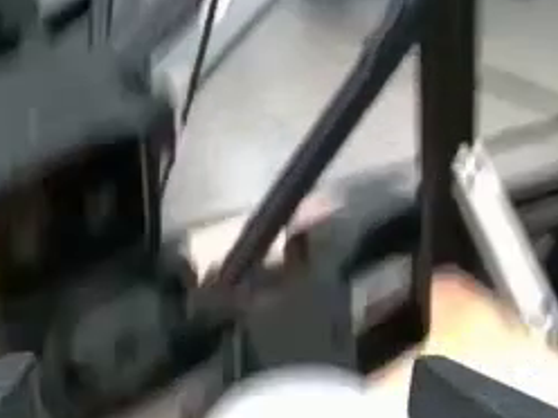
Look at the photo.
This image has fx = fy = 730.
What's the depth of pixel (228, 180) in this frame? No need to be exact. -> The camera is 283cm from pixel (228, 180).
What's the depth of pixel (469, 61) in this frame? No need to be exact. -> The camera is 57cm from pixel (469, 61).
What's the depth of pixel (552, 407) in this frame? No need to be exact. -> The camera is 9cm from pixel (552, 407).
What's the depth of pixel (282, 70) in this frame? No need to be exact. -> The camera is 387cm from pixel (282, 70).
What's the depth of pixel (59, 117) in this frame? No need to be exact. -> The camera is 15cm from pixel (59, 117).
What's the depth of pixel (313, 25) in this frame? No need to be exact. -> The camera is 450cm from pixel (313, 25).
